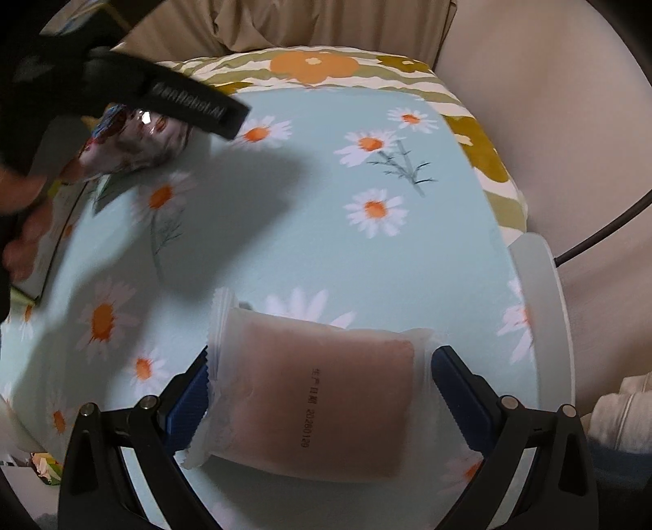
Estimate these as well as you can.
How far does the spot at pixel (302,433) lie from the point of view of this shot? A rough figure will do.

0.09m

Is the spot at pixel (457,230) less than 0.2m away from where the picture was taken? Yes or no?

yes

The spot at pixel (505,161) vs the spot at pixel (134,191): is the first one nearer the camera? Yes or no?

no

Given 0.2m, is the spot at pixel (337,77) nearer the camera than that? Yes or no?

no

Less than 0.23m between the lens and the spot at pixel (264,368)? Yes or no?

yes

Camera distance of the spot at pixel (382,87)? A rough figure will do.

0.57m

